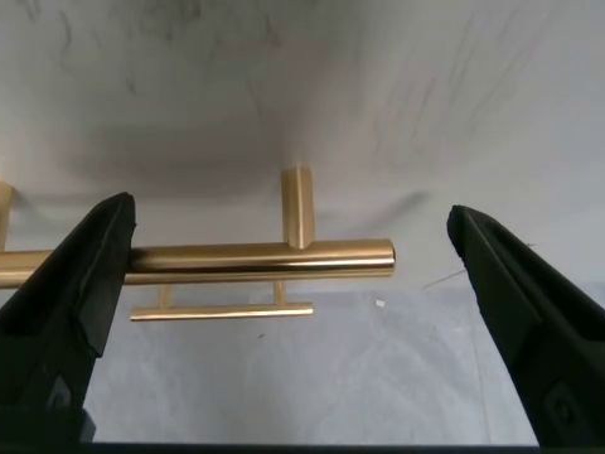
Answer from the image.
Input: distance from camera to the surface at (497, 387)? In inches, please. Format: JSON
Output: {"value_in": 21.2}
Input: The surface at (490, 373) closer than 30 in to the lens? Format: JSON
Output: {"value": true}
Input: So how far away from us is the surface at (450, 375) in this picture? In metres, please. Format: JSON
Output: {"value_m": 0.536}
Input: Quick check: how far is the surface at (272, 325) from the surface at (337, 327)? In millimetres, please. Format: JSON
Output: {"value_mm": 82}
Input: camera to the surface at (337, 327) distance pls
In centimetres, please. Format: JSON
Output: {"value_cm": 53.8}
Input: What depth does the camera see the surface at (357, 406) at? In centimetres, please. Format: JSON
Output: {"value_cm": 51.3}
